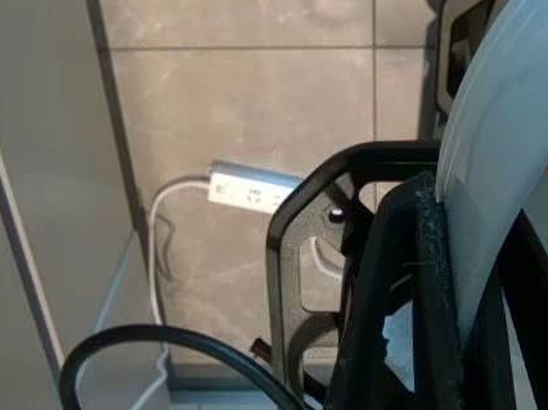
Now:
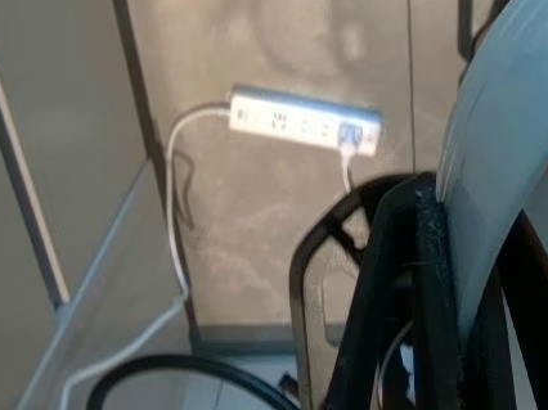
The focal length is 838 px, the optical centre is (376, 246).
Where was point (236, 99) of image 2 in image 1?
[215, 174]
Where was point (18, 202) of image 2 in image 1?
[33, 313]
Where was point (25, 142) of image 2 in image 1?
[38, 257]
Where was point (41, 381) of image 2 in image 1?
out of view
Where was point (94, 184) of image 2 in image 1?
[91, 272]
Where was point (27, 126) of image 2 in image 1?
[40, 243]
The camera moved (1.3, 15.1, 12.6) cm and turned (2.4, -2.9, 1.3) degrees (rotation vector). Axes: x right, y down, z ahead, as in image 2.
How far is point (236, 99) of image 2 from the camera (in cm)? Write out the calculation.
Same point in image 1: (215, 174)
Lens distortion: small
With the camera's turn undone = (215, 174) rotated by (-2.4, 2.9, -1.3) degrees = (258, 213)
Parallax in y = 213 - 99 = 114 px
Pixels from centre = 213 - 246 = -33 px
Depth = (focal length × move down - pixels from centre × move ahead) / parallax = (838 × 15.1 - (-33) × 12.6) / 114 = (12653.8 - (-415.8)) / 114 = 13069.6 / 114 = 114.6 cm
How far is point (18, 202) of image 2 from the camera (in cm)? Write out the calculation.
Same point in image 1: (33, 313)
Lens distortion: small
With the camera's turn undone = (33, 313) rotated by (-2.4, 2.9, -1.3) degrees = (82, 354)
Parallax in y = 354 - 202 = 152 px
Pixels from centre = 354 - 246 = 108 px
Depth = (focal length × move down - pixels from centre × move ahead) / parallax = (838 × 15.1 - 108 × 12.6) / 152 = (12653.8 - 1360.8) / 152 = 11293 / 152 = 74.3 cm
